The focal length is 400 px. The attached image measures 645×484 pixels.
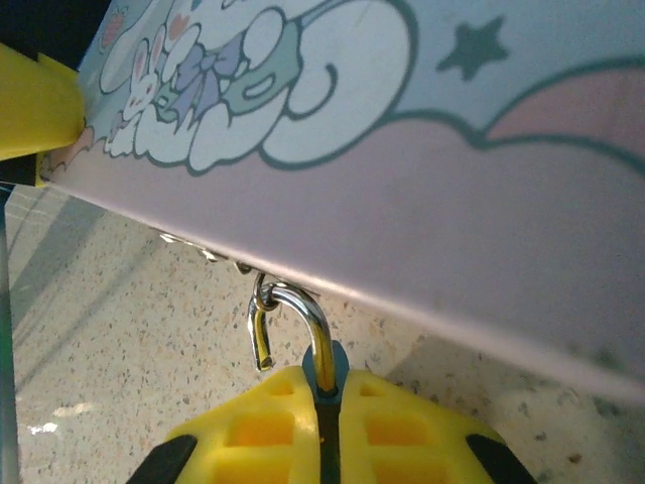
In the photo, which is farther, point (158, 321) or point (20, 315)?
point (20, 315)

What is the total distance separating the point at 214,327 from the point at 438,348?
0.317 feet

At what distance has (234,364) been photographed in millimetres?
148

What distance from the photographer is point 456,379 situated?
0.317 ft

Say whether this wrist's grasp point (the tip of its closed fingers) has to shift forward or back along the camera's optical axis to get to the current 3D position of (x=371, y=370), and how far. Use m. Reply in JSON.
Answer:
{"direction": "forward", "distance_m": 0.019}

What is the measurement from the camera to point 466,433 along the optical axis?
0.208ft

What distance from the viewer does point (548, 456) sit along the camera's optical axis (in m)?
0.08

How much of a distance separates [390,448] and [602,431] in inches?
1.88

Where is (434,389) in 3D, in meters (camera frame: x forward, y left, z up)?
(0.099, -0.028, -0.036)

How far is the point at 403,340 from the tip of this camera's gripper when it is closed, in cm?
2.7

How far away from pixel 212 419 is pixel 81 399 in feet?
0.64

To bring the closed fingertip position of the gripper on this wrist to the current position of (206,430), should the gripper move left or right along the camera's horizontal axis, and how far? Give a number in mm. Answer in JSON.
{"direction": "left", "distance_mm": 21}

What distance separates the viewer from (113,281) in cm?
23.7

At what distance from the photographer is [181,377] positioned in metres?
0.17

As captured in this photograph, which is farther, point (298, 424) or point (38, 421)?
point (38, 421)

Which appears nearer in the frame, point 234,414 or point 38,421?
point 234,414

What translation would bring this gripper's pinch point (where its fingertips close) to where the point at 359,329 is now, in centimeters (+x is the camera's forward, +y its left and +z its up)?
(2.5, -0.9, 1.0)

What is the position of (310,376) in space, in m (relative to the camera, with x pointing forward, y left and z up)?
(0.088, 0.003, -0.029)

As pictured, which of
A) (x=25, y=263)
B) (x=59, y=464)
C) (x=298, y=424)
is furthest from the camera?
(x=25, y=263)

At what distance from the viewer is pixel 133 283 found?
0.22 meters

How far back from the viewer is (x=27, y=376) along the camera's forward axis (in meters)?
0.28

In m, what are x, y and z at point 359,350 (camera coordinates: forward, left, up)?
(0.116, -0.010, -0.031)

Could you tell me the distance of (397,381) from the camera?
0.347 feet

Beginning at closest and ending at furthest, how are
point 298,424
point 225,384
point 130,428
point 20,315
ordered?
point 298,424
point 225,384
point 130,428
point 20,315

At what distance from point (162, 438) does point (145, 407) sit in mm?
20

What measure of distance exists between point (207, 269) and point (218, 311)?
0.02 metres

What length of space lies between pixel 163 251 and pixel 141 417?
82 millimetres
